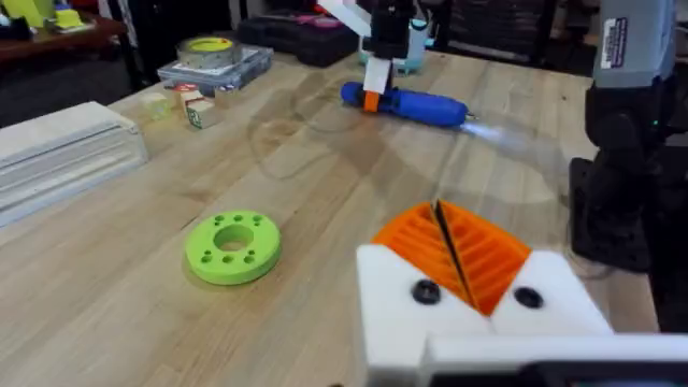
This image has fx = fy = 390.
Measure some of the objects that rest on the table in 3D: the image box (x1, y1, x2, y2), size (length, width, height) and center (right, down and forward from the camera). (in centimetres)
1. green plastic ring: [185, 211, 281, 285], [8.4, 8.2, 2.0], [-10.5, 5.5, 37.6] cm

